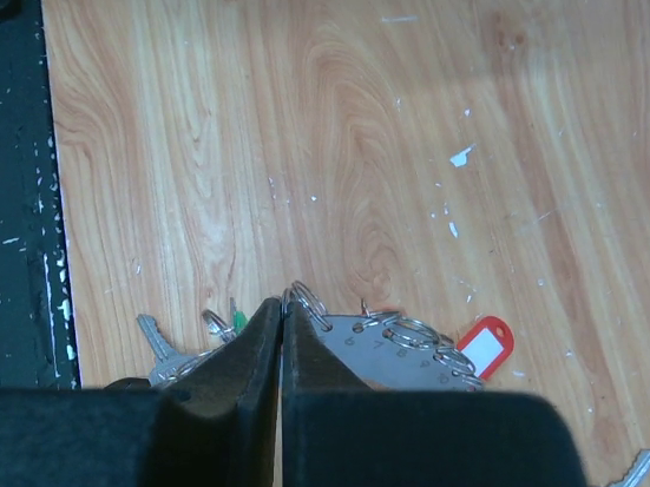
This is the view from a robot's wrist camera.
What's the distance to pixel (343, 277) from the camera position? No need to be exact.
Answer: 25cm.
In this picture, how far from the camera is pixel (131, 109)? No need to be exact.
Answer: 26cm.
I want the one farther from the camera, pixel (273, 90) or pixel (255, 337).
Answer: Pixel (273, 90).
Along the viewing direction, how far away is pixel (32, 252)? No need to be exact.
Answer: 24cm.
